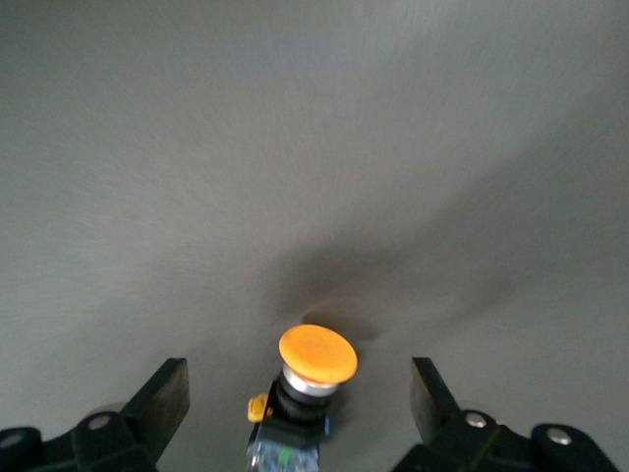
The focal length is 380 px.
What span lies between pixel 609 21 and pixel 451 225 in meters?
0.108

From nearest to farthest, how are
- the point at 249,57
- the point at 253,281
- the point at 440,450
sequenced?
the point at 440,450 < the point at 249,57 < the point at 253,281

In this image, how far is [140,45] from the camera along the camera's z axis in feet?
0.561

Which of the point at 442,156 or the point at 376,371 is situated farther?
the point at 376,371

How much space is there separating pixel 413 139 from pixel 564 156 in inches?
2.82

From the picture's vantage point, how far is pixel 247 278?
19.7cm

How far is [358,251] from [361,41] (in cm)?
9.7

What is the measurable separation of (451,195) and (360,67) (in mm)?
73

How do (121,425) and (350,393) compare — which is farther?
(350,393)

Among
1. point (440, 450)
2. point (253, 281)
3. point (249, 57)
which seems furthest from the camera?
point (253, 281)

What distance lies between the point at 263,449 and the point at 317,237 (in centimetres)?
11.0

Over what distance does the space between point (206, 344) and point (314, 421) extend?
0.230ft

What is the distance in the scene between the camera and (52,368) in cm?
21.3

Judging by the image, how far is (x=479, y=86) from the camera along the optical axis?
0.171 meters

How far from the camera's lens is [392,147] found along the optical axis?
0.179 metres

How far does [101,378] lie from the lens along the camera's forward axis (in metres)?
0.214

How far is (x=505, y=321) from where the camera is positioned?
0.648 ft

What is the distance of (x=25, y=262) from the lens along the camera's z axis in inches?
7.81

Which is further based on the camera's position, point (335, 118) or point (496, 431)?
point (335, 118)

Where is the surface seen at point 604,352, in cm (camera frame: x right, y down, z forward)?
(15.3, 6.1, 20.0)

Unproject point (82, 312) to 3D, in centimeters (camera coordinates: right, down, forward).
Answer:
(-12.8, 4.1, 20.4)

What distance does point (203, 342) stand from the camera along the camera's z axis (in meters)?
0.207

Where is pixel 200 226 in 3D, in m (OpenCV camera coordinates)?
(-0.059, -0.005, 0.191)
